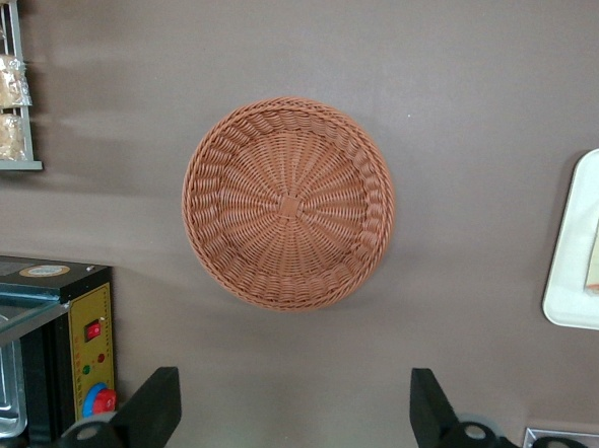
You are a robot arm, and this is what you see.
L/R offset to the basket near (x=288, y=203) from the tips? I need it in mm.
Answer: 42 mm left.
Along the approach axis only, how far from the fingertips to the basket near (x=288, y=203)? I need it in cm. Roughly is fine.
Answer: 43 cm.
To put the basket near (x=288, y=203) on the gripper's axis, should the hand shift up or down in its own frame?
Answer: Up.
